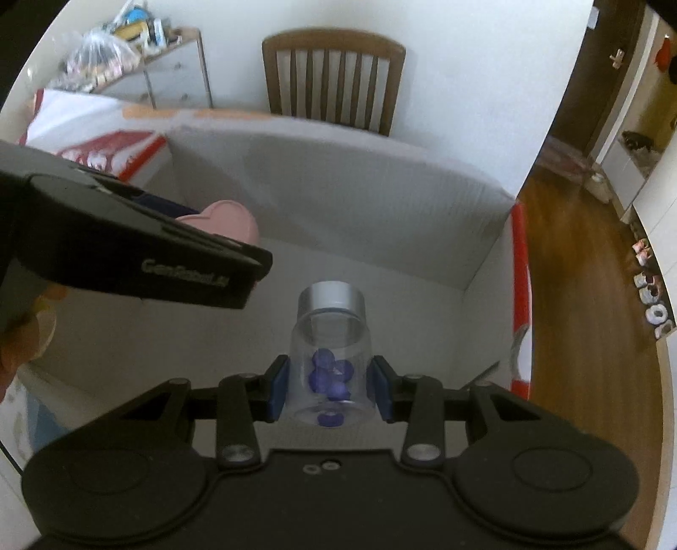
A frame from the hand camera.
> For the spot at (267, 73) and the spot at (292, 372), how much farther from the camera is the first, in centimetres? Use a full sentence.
Depth-wise, the spot at (267, 73) exceeds the spot at (292, 372) by 75 cm.
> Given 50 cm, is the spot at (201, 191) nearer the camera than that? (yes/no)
Yes
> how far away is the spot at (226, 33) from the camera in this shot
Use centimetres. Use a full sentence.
In camera coordinates, the spot at (226, 33) has a depth of 84 cm.
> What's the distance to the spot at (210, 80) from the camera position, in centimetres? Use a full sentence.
The spot at (210, 80) has a depth from the camera of 103 cm.
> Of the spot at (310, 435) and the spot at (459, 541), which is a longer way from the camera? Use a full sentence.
Looking at the spot at (310, 435) and the spot at (459, 541), the one further back is the spot at (310, 435).
